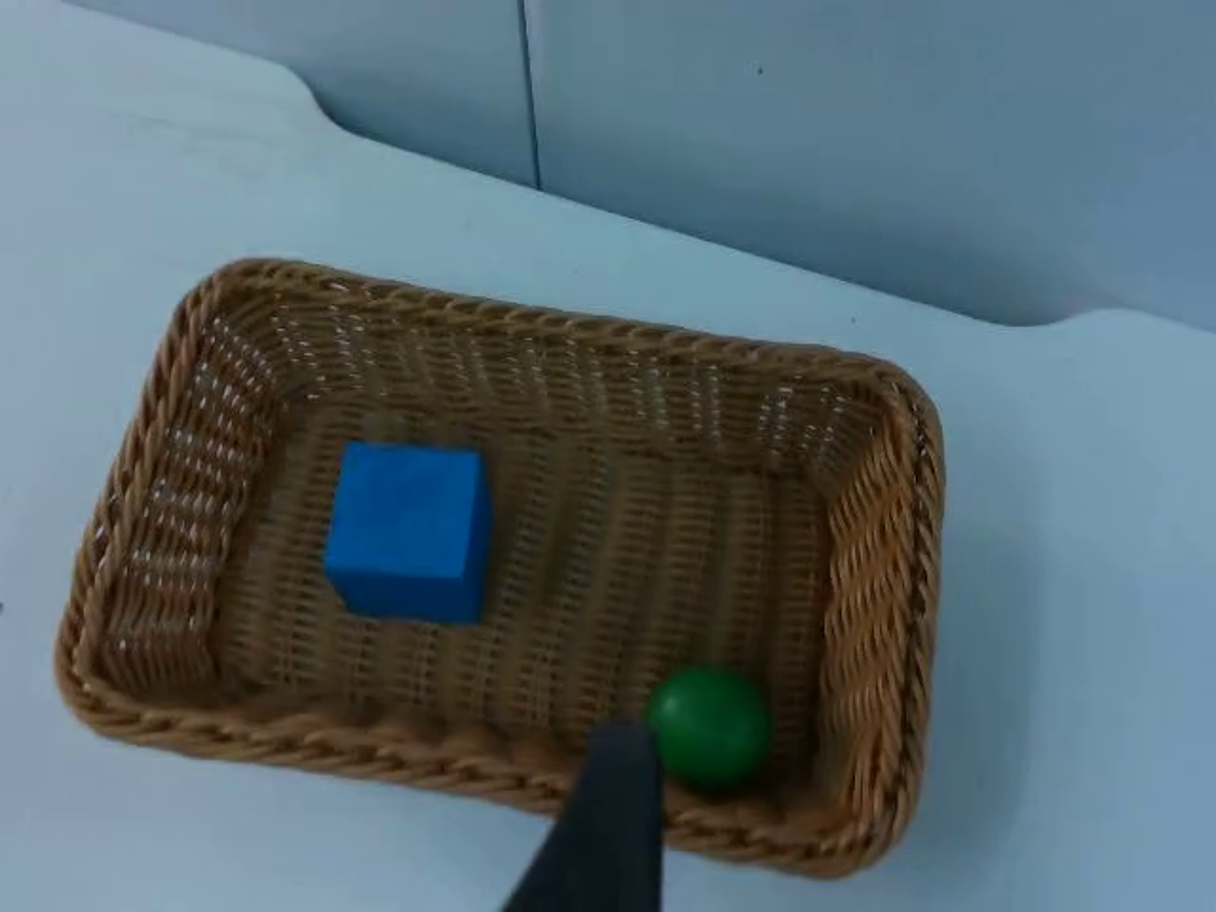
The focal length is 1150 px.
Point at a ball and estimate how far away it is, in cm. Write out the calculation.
Pixel: (709, 726)
Edges: (691, 666), (732, 787)
Span in pixels = √((732 − 691)² + (787 − 666)²) = 128 px
Real span ≈ 4.3 cm
Distance = focal length × real span ÷ span in pixels = 1150 × 4.3 ÷ 128 = 38.6 cm
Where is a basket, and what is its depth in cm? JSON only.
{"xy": [171, 409], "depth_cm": 43.4}
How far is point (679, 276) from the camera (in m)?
0.536
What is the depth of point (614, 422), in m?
0.471
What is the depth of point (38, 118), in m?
0.584
